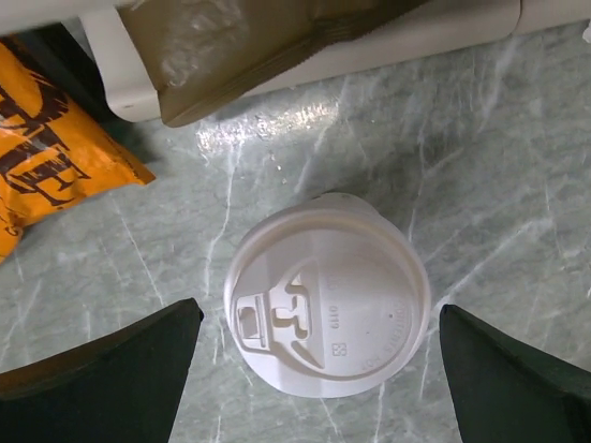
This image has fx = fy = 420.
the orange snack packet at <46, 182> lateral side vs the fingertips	left
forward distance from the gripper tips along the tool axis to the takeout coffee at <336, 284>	0.019 meters
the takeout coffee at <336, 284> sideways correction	0.006 meters to the right
